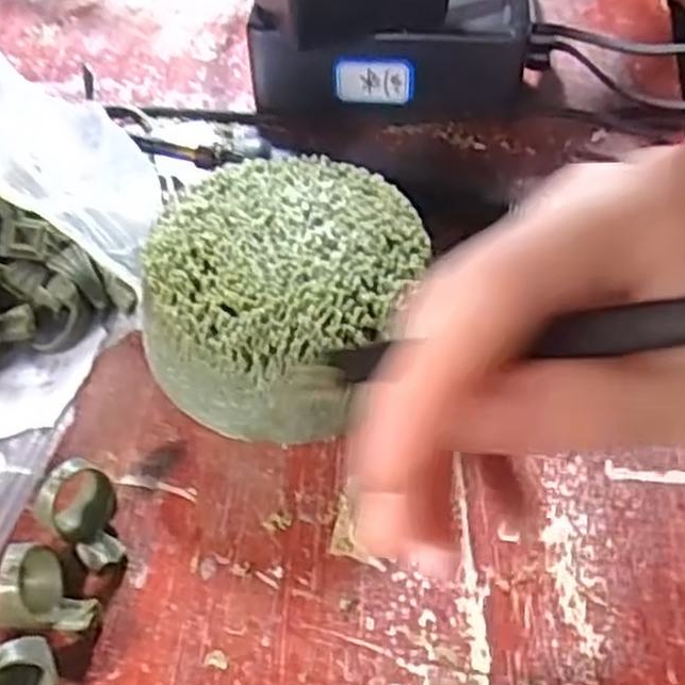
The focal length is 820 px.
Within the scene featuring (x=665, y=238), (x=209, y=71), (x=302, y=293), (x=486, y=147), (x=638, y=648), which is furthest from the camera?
(x=209, y=71)

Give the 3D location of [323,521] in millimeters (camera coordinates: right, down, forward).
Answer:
(-7, 58, 270)

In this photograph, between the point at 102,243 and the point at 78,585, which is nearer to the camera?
the point at 78,585

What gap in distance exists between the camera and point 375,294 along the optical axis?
10.76 inches

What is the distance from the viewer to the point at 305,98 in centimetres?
39.6

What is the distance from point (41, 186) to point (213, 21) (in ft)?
0.817

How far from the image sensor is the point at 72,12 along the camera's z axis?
0.481 m

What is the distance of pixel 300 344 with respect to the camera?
262mm

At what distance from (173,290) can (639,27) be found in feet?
1.077

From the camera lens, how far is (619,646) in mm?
245

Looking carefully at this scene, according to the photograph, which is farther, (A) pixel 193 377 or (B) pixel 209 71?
(B) pixel 209 71

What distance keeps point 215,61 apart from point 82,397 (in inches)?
9.07

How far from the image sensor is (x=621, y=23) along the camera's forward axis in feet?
1.504

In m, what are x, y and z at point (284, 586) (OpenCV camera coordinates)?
(-0.018, 0.075, 0.257)

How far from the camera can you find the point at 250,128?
15.86 inches

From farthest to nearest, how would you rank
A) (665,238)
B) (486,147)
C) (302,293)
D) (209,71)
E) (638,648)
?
1. (209,71)
2. (486,147)
3. (302,293)
4. (638,648)
5. (665,238)

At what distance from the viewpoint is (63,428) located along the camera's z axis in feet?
0.963

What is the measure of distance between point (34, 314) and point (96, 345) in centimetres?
2.7

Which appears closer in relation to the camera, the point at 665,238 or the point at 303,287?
the point at 665,238

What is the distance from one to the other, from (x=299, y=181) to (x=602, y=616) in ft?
0.583

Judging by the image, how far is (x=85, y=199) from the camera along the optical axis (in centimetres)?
28.2

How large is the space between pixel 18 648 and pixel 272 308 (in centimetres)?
12.3

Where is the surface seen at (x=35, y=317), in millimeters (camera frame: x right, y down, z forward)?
(-119, -9, 309)
